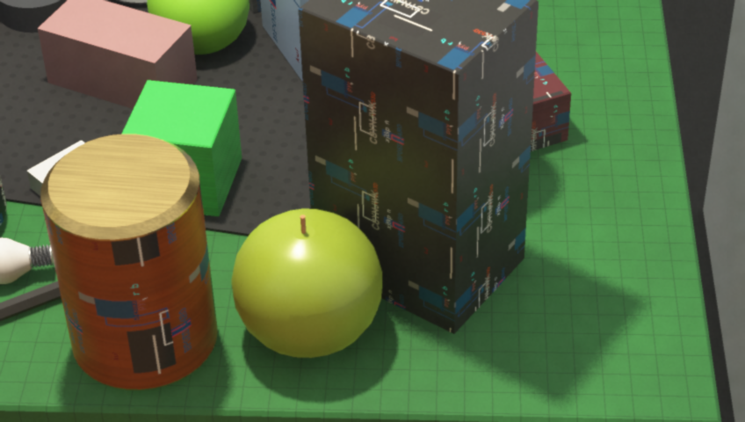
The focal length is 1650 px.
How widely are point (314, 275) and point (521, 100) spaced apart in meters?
0.131

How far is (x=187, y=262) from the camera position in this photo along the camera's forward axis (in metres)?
0.777

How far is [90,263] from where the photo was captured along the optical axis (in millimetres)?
758

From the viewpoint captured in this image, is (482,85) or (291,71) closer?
(482,85)

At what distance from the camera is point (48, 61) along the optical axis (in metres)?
0.990

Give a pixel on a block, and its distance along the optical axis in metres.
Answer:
(114, 50), 0.958 metres

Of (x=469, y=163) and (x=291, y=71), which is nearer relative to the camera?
(x=469, y=163)

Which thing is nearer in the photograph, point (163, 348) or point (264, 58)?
point (163, 348)

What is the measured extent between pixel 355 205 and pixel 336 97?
2.58 inches

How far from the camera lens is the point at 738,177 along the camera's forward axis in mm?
1859

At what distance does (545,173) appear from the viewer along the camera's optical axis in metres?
0.934

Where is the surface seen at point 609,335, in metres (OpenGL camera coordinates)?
(0.120, -0.063, -0.840)

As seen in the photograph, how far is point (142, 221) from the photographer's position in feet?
2.453

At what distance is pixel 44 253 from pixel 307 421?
17.3 cm

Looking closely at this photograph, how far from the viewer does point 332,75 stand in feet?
2.568

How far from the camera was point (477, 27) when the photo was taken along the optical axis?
755mm

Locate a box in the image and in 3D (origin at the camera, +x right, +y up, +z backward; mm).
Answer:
[424, 140], at (24, 33, -769)

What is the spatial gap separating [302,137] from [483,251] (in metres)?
0.172

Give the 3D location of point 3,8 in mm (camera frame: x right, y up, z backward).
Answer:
(-232, 127, -1037)
